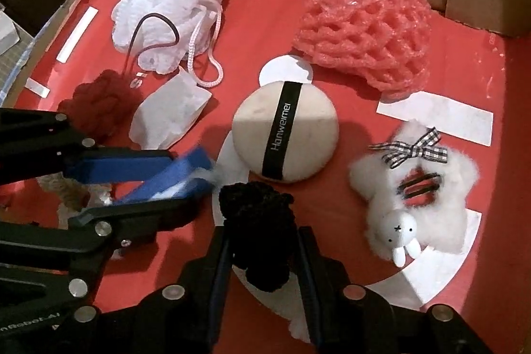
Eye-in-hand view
### In a swap of the black knitted scrunchie and the fluffy white hair clip, is the fluffy white hair clip's trip across the image toward the left or right? Return JSON.
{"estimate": "left"}

### Which side of the fluffy white hair clip would you tap to send it away from the middle of the picture, right or left? Return JSON.
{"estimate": "left"}

### Suppose you tipped the photo onto its side so its top edge faced right. Which of the black knitted scrunchie or the fluffy white hair clip would sit nearer the left edge? Return JSON.
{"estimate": "the black knitted scrunchie"}

### Reading the picture upward from its lower edge, which comes last, the fluffy white hair clip or the black knitted scrunchie? Return JSON.
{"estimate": "the fluffy white hair clip"}

